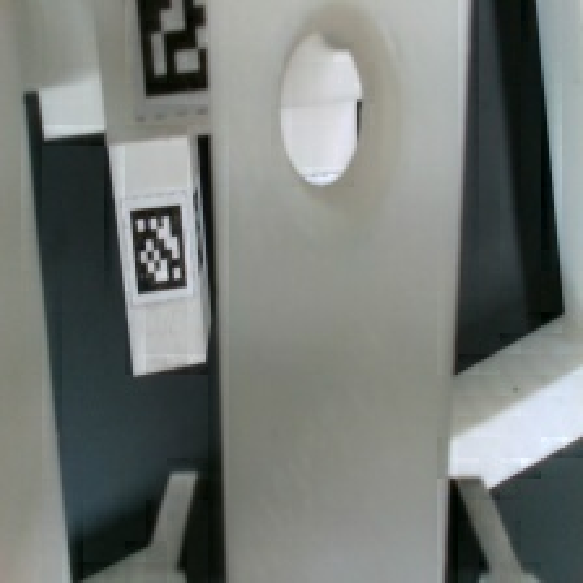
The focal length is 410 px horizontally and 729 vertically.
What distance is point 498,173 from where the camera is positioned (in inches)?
7.75

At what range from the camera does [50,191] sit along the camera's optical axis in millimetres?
192

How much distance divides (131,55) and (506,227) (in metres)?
0.177

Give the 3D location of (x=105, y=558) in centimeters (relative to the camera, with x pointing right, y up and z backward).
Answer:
(-10.3, -8.3, -22.4)

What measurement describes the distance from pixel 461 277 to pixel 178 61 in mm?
158

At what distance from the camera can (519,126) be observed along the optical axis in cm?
19.4

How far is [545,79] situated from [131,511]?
9.38 inches

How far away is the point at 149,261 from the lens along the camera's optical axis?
17.1 centimetres

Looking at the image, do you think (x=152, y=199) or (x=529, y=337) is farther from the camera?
(x=529, y=337)

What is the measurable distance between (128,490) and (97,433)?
0.024m

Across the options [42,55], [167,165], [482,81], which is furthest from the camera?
[482,81]

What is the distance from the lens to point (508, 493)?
226mm

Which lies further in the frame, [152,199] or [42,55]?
[152,199]

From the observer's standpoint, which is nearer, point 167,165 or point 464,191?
point 167,165

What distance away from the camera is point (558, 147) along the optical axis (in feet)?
0.625

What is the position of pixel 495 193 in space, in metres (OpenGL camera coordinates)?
(0.096, 0.025, -0.199)

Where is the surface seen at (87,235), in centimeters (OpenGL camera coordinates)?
(-9.9, 1.4, -19.6)

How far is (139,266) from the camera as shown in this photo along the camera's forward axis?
0.560 feet

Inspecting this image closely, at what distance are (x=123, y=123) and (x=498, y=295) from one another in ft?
0.596

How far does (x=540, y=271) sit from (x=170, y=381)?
0.188 m

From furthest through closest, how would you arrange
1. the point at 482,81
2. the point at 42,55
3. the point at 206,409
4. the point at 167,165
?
the point at 206,409 > the point at 482,81 > the point at 167,165 > the point at 42,55

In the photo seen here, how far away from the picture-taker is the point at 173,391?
211 mm

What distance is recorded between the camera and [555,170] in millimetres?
195
